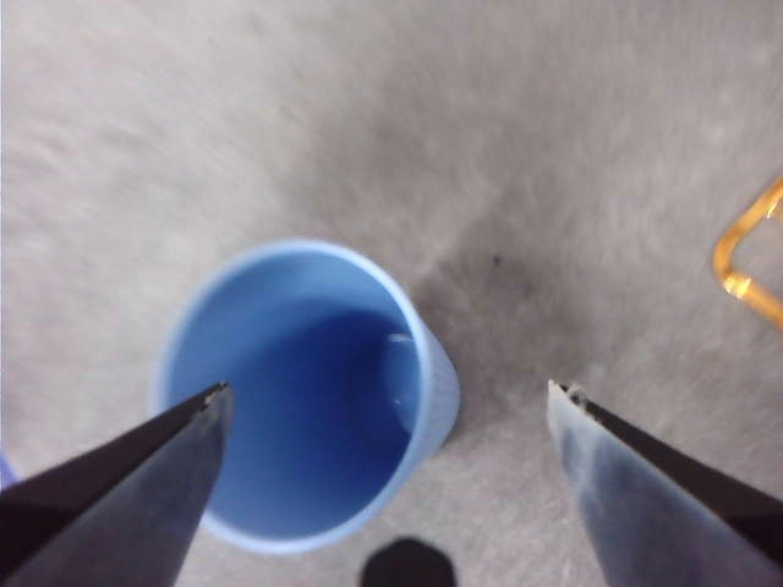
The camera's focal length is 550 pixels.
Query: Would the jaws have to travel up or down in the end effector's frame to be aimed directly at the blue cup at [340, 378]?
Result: down
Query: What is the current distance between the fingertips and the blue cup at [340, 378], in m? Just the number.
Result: 0.116
